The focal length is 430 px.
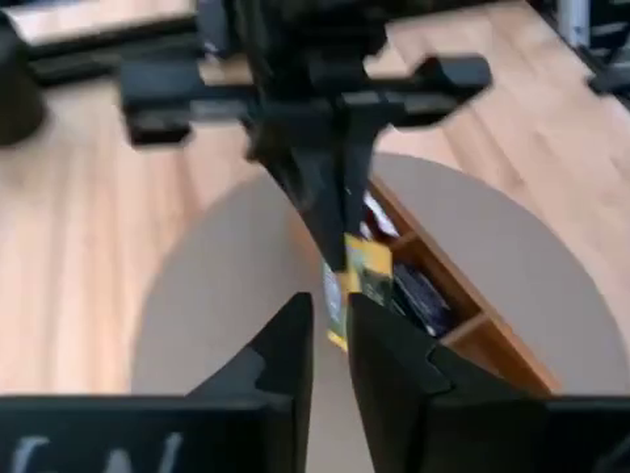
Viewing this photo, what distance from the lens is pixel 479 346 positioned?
11.84 inches

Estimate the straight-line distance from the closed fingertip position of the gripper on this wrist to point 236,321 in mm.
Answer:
246

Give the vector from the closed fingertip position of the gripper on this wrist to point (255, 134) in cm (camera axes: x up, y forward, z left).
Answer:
(6.6, 8.3, 3.2)

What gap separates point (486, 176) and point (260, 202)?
0.218 metres

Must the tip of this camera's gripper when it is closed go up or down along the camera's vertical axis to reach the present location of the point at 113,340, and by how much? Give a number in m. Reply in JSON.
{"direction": "down", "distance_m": 0.064}

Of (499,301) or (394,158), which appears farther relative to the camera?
(394,158)

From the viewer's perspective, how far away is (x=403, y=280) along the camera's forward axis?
29.2 centimetres

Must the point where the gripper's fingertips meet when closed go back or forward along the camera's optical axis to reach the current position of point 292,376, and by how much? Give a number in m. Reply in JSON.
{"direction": "back", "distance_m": 0.046}

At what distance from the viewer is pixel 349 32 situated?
0.639ft

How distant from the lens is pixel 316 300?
0.351 meters

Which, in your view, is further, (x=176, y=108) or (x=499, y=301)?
(x=499, y=301)

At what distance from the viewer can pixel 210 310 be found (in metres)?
0.346

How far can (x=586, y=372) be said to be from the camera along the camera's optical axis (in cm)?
32.2

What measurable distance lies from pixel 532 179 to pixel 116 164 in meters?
0.413

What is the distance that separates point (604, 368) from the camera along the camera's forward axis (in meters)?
0.323

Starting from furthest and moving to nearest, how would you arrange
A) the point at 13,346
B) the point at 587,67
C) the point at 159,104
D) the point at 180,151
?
the point at 587,67, the point at 180,151, the point at 13,346, the point at 159,104

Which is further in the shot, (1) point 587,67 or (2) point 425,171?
(1) point 587,67

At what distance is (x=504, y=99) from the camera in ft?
1.551

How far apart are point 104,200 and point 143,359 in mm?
170

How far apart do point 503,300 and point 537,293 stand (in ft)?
0.096

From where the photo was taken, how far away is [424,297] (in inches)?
11.72

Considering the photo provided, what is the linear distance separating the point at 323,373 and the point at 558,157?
316mm

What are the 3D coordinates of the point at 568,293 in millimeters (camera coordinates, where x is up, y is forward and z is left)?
(-46, 354, -206)

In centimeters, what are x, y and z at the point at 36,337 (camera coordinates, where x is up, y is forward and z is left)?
(-8.3, 33.4, 23.0)

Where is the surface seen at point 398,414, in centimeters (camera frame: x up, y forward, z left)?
(-2.9, 7.0, -1.4)

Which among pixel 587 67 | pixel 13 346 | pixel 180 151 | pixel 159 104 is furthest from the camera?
pixel 587 67

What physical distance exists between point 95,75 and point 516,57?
499 mm
